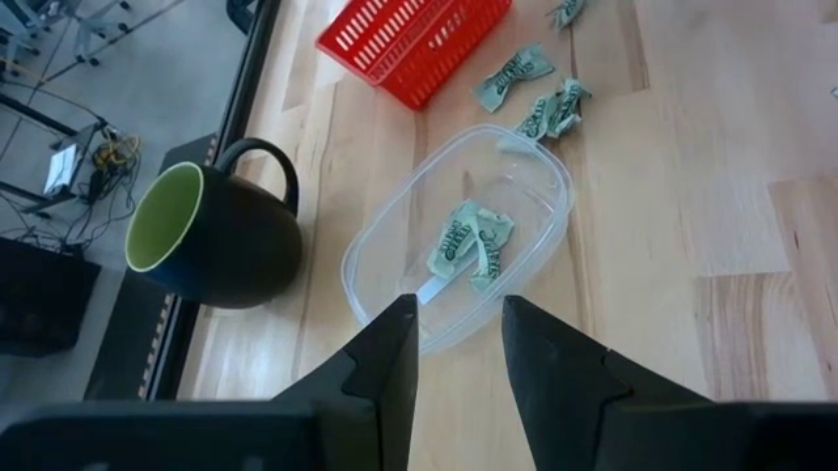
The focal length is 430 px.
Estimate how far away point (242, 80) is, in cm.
49.3
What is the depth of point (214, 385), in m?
0.36
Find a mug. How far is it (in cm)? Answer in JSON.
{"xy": [214, 240], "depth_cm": 28.4}
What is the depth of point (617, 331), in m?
0.23
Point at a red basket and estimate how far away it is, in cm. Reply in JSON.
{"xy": [373, 38], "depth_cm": 39.8}
